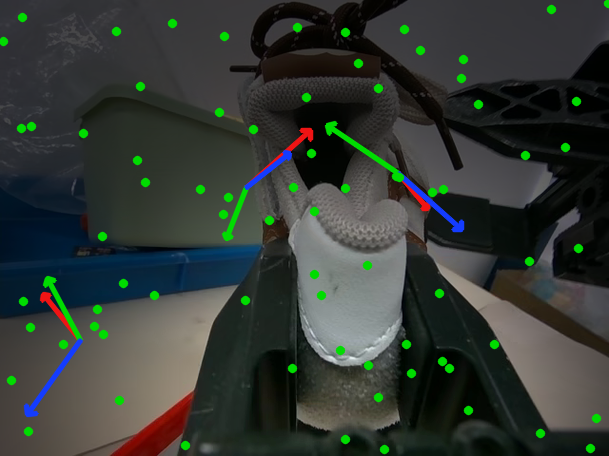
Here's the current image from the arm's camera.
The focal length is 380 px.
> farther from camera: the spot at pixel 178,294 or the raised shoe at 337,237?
spot at pixel 178,294
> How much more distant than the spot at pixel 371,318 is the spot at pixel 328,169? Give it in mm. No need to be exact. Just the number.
36
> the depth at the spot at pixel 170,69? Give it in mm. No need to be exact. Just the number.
536
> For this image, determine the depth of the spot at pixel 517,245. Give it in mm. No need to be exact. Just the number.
180
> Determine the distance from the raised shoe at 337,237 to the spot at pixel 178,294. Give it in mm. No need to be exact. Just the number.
396
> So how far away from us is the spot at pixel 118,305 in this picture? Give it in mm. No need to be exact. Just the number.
383
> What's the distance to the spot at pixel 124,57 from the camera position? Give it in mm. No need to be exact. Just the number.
489
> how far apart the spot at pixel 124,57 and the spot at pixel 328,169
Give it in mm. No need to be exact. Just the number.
507
